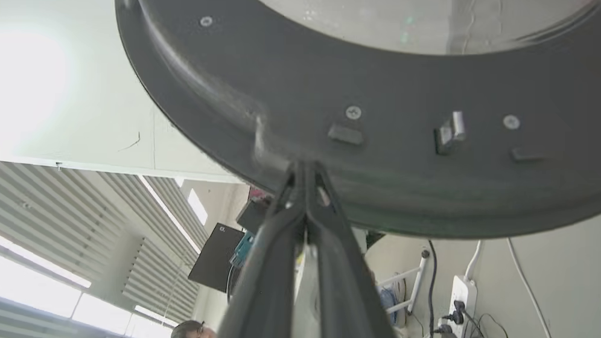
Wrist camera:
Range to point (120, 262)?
around 3.18 metres

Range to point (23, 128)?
around 1.25 metres

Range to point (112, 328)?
around 3.04 metres

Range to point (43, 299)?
around 2.29 metres

